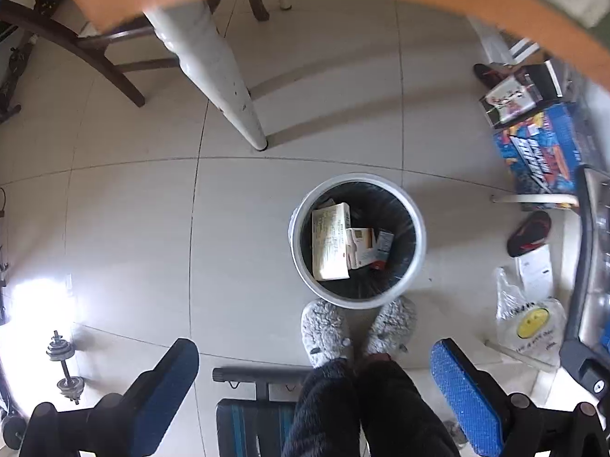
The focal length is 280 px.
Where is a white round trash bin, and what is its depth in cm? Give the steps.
Location: (378, 204)
Opposite edges: (325, 182), (392, 300)
Size in the image = √((392 - 325)² + (300 - 182)²) = 136 px
Physical size ≈ 25.0 cm
Distance from the camera = focal length × physical size / size in the image = 280 × 25.0 / 136 = 51.5 cm
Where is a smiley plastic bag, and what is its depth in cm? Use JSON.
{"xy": [530, 328], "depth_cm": 68.9}
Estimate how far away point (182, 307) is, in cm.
78.2
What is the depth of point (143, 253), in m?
0.768
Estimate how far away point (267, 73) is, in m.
0.725
